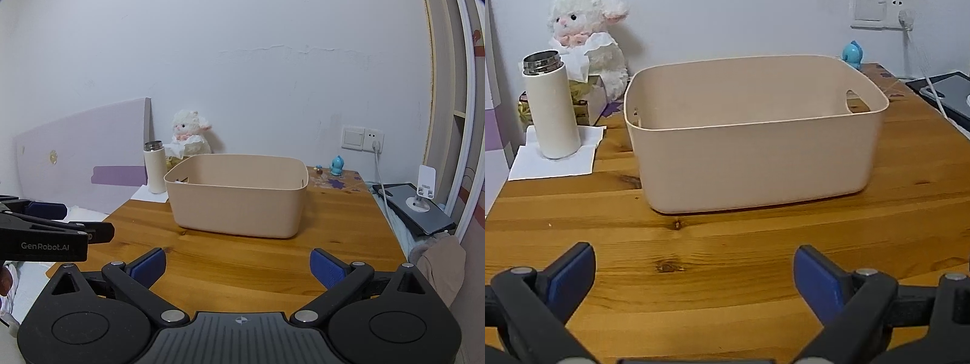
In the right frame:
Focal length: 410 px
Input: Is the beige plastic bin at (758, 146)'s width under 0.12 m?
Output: No
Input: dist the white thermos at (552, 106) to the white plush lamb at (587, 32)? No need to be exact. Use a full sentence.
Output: The actual distance between the white thermos at (552, 106) and the white plush lamb at (587, 32) is close to 0.22 m.
